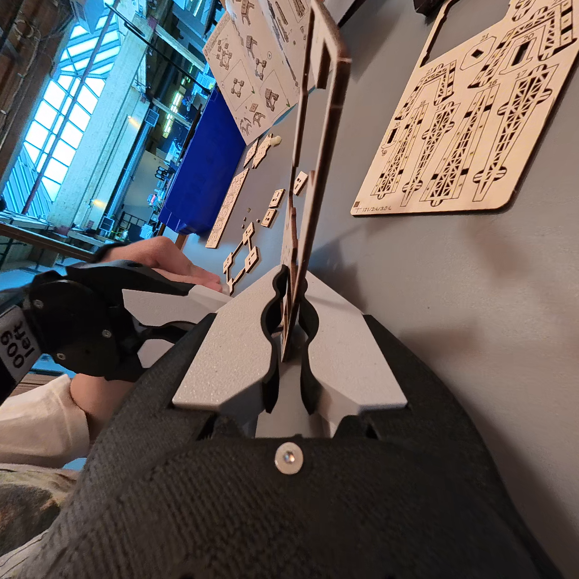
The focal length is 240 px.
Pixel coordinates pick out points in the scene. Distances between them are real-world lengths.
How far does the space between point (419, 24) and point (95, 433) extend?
50.5cm

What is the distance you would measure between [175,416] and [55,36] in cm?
634.3

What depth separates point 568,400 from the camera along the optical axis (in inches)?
2.71

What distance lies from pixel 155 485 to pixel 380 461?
0.044 m

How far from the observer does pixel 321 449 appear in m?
0.051

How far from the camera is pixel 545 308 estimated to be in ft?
0.260

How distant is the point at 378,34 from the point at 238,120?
321 mm

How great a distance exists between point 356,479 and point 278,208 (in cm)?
27.4

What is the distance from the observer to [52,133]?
4.789m

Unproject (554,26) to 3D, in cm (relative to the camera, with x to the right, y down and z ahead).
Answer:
(11.5, -11.4, 10.5)

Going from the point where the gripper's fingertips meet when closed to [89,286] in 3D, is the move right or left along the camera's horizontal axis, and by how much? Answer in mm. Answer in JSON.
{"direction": "left", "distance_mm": 125}

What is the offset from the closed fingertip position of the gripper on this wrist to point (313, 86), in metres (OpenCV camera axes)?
(0.032, -0.250, 0.164)

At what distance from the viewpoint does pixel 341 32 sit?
1.037 feet

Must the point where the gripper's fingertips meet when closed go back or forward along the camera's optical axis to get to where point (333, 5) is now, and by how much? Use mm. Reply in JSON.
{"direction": "forward", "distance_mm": 219}

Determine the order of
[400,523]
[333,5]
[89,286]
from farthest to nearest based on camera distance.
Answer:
[333,5]
[89,286]
[400,523]

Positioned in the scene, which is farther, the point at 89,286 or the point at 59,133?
the point at 59,133

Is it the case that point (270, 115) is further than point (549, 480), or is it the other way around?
point (270, 115)

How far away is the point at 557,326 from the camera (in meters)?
0.076

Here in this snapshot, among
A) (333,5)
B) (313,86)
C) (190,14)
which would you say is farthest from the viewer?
(190,14)

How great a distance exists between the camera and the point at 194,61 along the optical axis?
4.971 metres

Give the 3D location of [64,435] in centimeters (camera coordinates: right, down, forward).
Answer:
(-24.6, 15.9, 26.6)

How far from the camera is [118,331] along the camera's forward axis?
0.540 feet

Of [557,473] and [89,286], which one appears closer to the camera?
[557,473]

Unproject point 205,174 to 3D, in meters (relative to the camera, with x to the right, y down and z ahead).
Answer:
(-0.182, -0.250, 0.527)

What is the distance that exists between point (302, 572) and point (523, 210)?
127 mm

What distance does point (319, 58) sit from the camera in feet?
0.209

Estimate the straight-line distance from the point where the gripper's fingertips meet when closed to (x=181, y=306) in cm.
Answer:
7.3
